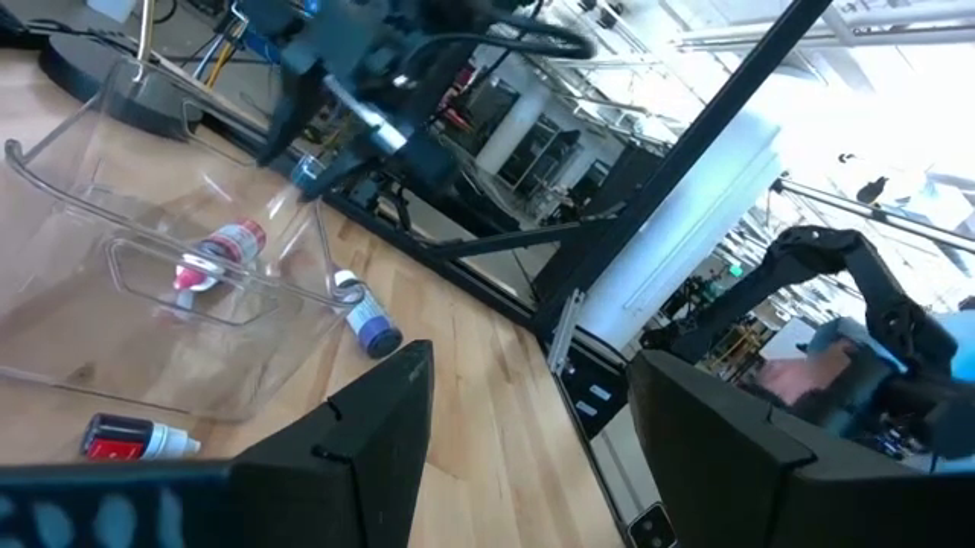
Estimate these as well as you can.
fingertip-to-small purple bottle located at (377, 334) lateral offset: Left 4.3 inches.
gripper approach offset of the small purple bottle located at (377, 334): 11.2 inches.
